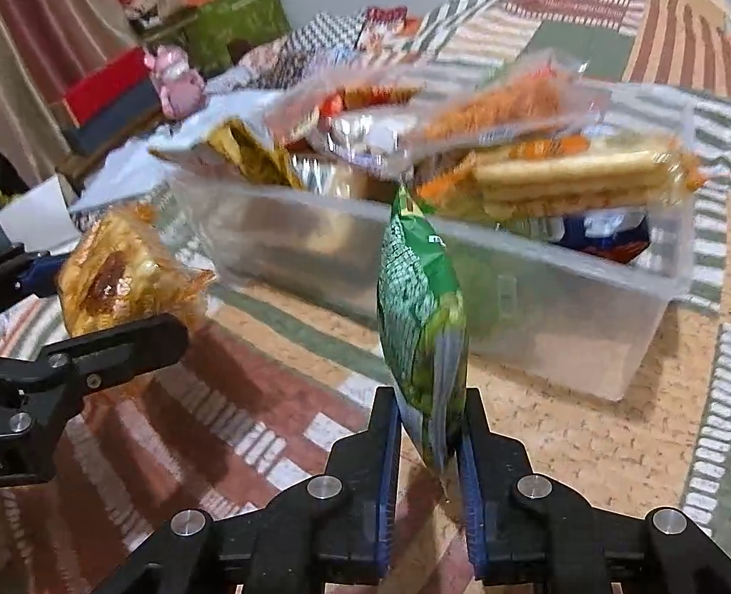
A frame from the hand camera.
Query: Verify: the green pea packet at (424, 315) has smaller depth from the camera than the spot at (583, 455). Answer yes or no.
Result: Yes.
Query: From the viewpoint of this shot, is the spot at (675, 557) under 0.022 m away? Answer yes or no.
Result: No.
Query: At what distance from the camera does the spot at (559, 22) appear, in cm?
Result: 39.0 cm.
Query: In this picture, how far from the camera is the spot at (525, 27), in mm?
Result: 404 mm.
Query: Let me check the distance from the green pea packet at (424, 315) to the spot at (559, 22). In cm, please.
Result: 47.9 cm.
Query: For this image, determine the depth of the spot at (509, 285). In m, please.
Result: 0.138 m.
